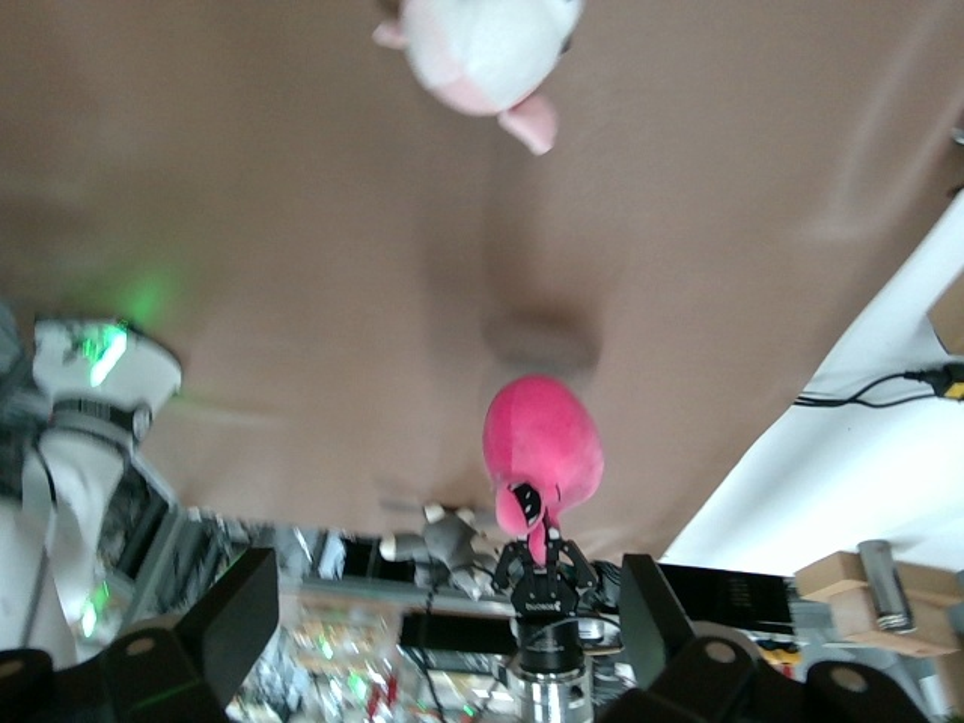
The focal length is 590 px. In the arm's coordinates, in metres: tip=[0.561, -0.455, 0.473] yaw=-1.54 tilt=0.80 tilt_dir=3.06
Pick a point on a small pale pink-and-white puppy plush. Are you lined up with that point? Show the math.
Small pale pink-and-white puppy plush: at (484, 56)
Spot straight below the gripper: (524, 68)
Offset right in the picture: about -0.025 m
Offset up in the picture: about 0.011 m
Picture right, in the arm's axes = (cos(yaw), sin(yaw)) = (cos(-1.54), sin(-1.54)) = (0.031, -1.000)
Picture up, in the arm's axes = (-sin(yaw), cos(yaw)) = (1.000, 0.031)
Move = offset right * picture right + offset up * picture up = -0.025 * (0.031, -1.000) + 0.011 * (1.000, 0.031) = (0.010, 0.025) m
New position = tip + move = (0.561, -0.455) + (0.010, 0.025) = (0.571, -0.430) m
Distance to move = sqrt(0.010^2 + 0.025^2) = 0.027 m
Lined up (within 0.02 m)? 0.027 >= 0.02, so no
